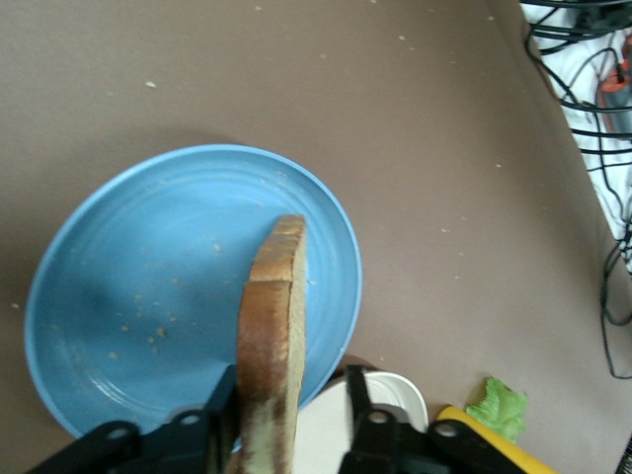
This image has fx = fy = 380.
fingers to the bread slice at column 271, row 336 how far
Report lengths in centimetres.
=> 5.0 centimeters
